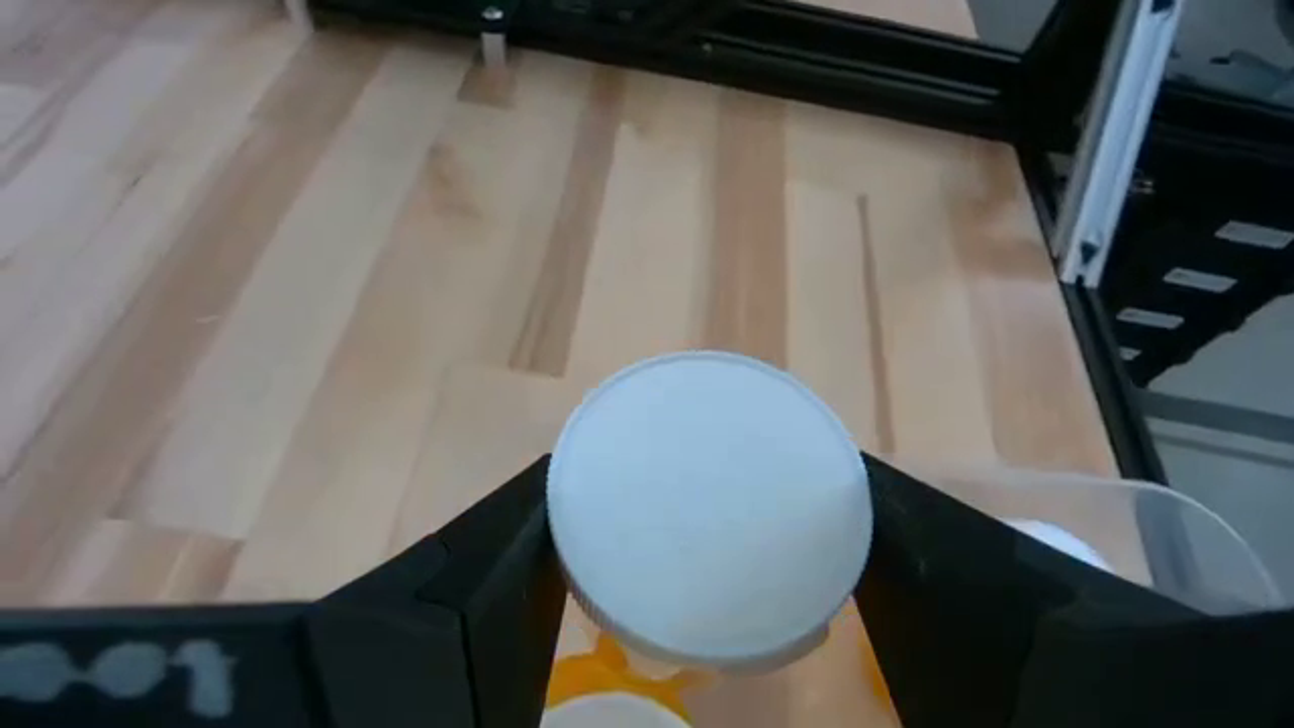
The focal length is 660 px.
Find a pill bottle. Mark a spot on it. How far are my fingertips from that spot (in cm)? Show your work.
Where the fingertips would meet: pixel (712, 485), depth: about 11.0 cm
Pill bottle: pixel (710, 504), depth: about 8.6 cm
Ahead = object depth - fingertip depth = 8.6 - 11.0 = -2.4 cm
Right of the fingertips: about -0.2 cm
Down from the fingertips: about -0.2 cm
Distance = sqrt(ahead^2 + right^2 + down^2) = sqrt((-2.4)^2 + (-0.2)^2 + (-0.2)^2) = 2.4 cm
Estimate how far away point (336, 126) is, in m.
0.318
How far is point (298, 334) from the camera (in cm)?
25.1
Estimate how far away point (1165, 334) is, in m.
0.494
